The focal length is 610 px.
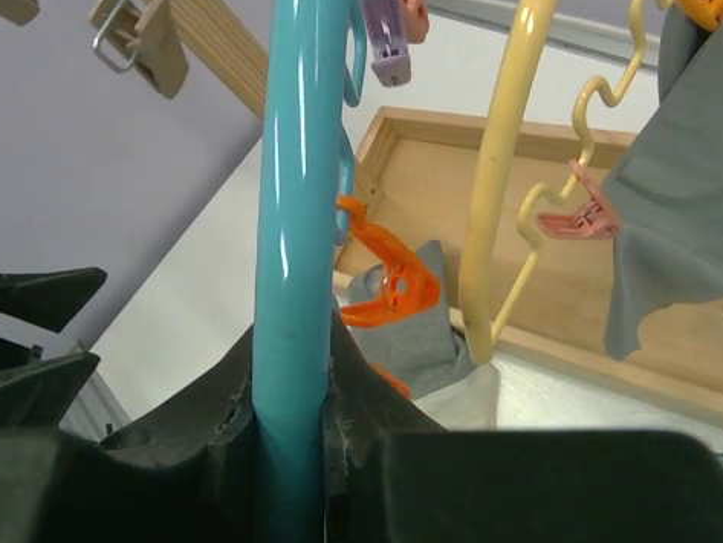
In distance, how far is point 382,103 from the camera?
32.44 inches

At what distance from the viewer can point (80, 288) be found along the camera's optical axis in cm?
45.1

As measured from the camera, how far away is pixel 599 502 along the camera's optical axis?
3.3cm

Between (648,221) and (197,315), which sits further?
(197,315)

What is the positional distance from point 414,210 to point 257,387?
0.64 m

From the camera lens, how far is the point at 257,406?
89 mm

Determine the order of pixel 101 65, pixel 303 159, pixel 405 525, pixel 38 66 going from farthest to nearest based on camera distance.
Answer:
pixel 101 65
pixel 38 66
pixel 303 159
pixel 405 525

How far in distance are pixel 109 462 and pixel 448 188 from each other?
693mm

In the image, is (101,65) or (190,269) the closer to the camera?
(101,65)

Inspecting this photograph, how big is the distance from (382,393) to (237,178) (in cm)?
82.4

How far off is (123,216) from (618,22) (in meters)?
0.68

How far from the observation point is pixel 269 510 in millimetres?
91

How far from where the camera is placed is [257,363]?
91 millimetres

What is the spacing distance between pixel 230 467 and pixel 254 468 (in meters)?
0.02

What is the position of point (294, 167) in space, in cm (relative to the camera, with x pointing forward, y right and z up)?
(8.7, -1.0, 1.5)

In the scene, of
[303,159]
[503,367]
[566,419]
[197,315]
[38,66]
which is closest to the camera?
[303,159]

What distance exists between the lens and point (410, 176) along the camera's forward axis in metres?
0.74

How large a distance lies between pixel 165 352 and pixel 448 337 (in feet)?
1.33

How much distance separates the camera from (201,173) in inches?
34.74

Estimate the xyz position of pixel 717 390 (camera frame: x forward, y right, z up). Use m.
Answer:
(0.520, 0.294, -0.098)

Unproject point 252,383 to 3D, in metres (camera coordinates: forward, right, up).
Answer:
(0.093, -0.017, -0.017)

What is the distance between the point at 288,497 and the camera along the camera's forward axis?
9.1 centimetres

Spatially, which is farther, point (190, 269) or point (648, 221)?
point (190, 269)
